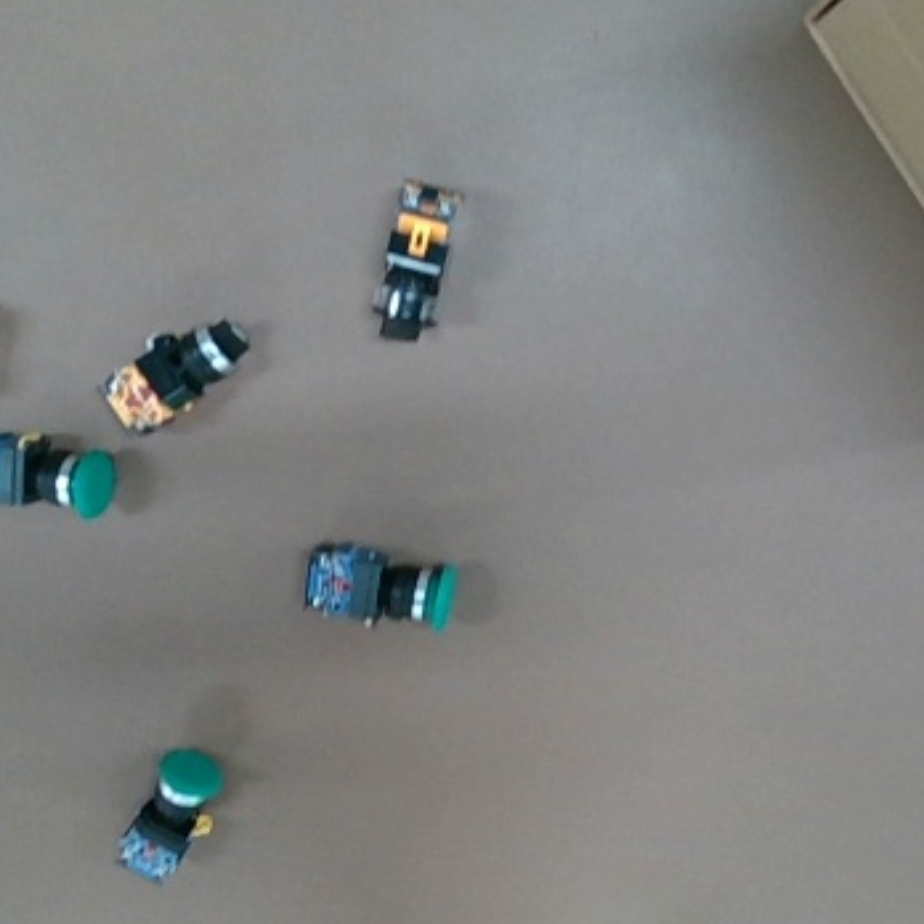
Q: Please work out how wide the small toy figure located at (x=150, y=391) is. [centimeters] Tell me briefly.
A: 3.6 cm
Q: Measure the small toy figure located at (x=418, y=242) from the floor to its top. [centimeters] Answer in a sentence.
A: Its top is 3.3 cm up.
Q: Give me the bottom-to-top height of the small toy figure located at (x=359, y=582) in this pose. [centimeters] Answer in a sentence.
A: Its top is 3.0 cm up.
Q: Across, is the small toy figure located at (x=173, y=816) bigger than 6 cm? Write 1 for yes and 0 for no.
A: 0
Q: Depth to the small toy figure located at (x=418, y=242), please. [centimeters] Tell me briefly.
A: 49.8 cm.
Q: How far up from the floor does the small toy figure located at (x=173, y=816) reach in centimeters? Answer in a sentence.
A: It's 3.1 cm tall.
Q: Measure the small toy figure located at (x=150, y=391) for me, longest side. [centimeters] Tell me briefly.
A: Somewhere around 7.6 cm.
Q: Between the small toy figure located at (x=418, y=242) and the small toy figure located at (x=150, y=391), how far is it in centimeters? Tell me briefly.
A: ~16.0 cm
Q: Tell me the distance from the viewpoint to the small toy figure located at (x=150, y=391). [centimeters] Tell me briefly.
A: About 53.2 cm.
